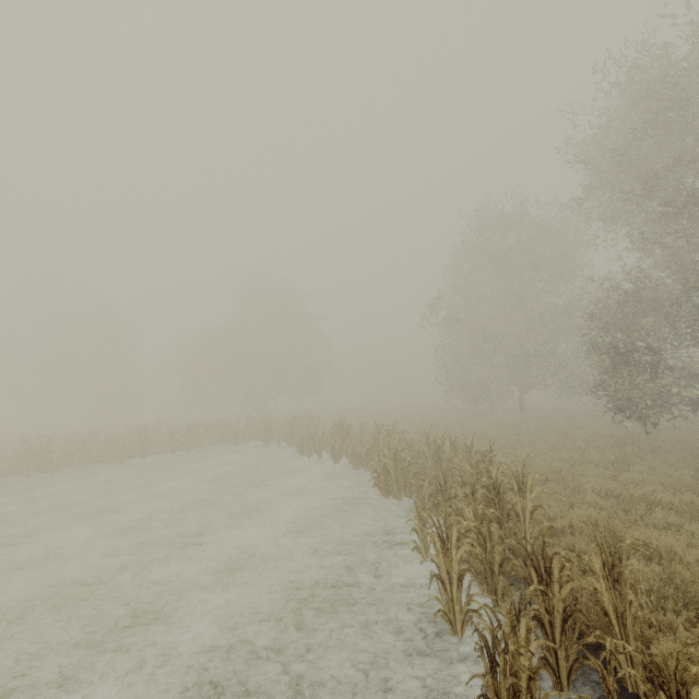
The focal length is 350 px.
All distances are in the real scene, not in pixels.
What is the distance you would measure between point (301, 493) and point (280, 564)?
5.14 meters

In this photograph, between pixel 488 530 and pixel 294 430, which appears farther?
pixel 294 430

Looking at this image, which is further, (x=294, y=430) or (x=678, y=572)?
(x=294, y=430)

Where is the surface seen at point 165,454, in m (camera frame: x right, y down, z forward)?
(-11.33, 6.49, 21.52)

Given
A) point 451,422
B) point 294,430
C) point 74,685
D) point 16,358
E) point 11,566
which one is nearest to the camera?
point 74,685

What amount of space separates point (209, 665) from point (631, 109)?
2174 cm

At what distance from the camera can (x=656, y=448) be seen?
1470 centimetres

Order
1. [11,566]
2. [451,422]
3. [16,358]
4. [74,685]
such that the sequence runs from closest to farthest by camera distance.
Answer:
[74,685] → [11,566] → [451,422] → [16,358]

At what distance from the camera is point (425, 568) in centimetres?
734

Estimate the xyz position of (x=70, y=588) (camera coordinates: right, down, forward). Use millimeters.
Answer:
(-6294, 5382, 7883)

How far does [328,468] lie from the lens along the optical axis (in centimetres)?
1669

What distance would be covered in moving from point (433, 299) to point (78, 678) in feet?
92.1

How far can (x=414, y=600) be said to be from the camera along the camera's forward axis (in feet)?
20.9

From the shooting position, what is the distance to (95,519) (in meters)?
11.9

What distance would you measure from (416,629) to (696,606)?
4180 millimetres

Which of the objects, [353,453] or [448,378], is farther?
[448,378]

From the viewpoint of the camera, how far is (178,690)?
4.94 m

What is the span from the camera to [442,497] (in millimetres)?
7508

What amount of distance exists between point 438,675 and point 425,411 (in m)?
32.8

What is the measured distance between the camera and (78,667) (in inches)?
218

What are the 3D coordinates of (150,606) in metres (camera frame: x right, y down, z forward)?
(-4.01, 5.18, 7.04)

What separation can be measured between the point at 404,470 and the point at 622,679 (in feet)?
24.6

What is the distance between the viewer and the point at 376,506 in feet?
36.8
